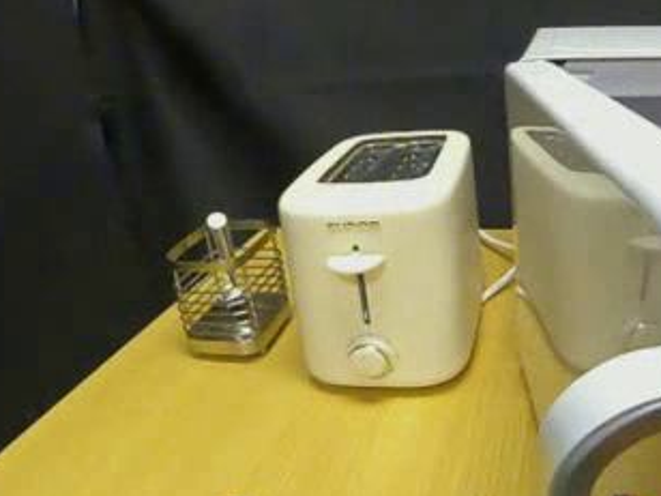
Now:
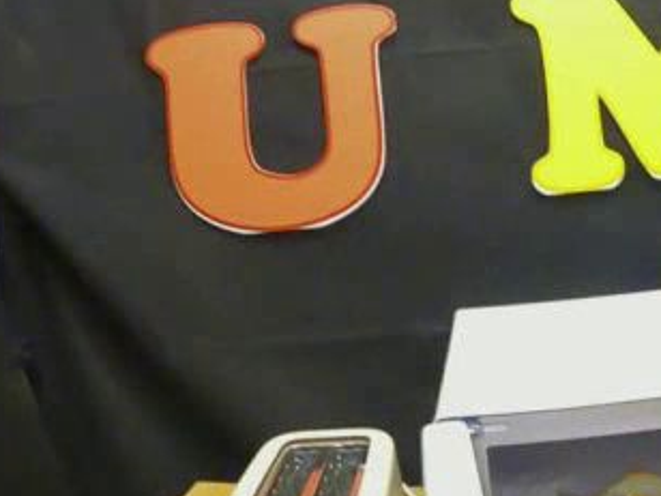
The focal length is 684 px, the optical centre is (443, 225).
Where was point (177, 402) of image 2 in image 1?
[249, 137]
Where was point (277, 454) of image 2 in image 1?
[348, 151]
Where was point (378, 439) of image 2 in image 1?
[454, 136]
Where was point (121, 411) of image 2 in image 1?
[191, 153]
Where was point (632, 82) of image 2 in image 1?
out of view
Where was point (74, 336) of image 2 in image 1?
[154, 89]
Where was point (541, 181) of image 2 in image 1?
out of view
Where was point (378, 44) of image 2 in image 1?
out of view
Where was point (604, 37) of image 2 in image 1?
out of view
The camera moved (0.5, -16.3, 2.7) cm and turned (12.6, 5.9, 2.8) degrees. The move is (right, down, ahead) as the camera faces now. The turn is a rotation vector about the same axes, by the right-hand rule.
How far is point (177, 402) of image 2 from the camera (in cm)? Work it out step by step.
Same point in image 1: (249, 137)
Lens distortion: too large to triangulate
Depth by eye ≈ 81.4 cm
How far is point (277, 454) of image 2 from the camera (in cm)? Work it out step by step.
Same point in image 1: (348, 151)
Lens distortion: too large to triangulate
Depth by eye ≈ 53.9 cm
